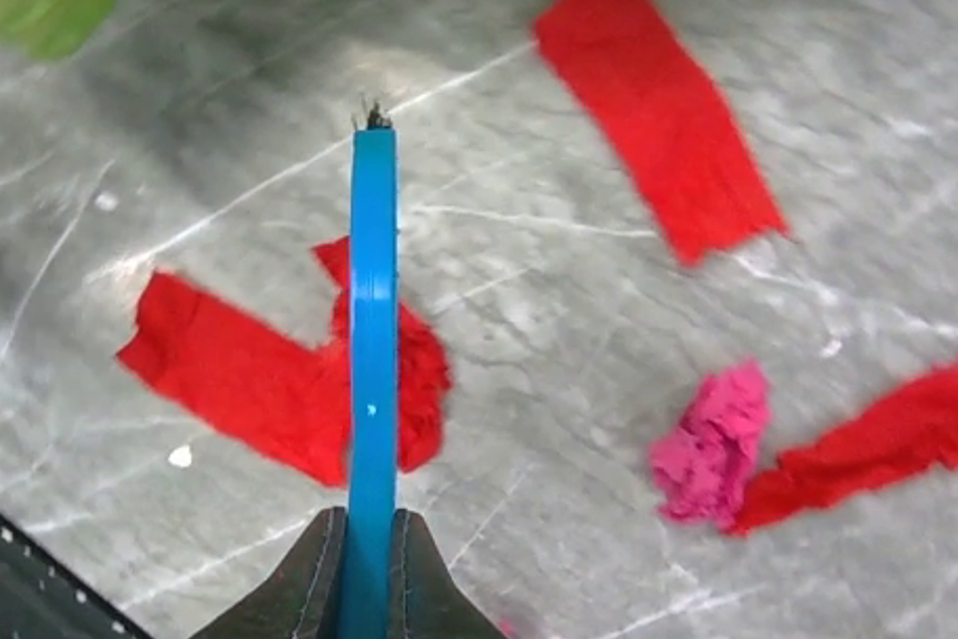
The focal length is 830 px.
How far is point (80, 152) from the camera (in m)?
0.325
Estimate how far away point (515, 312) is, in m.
0.326
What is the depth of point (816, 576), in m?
0.339
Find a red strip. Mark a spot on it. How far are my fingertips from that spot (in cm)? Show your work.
Where the fingertips would meet: at (370, 527), depth ≈ 14.9 cm
Red strip: at (606, 40), depth ≈ 30.2 cm
Ahead = object depth - fingertip depth = 30.2 - 14.9 = 15.3 cm
Right of the fingertips ≈ 8.1 cm
Down from the fingertips ≈ -15.9 cm
Straight-line distance = √(ahead² + right² + down²) = √(15.3² + 8.1² + (-15.9)²) = 23.5 cm
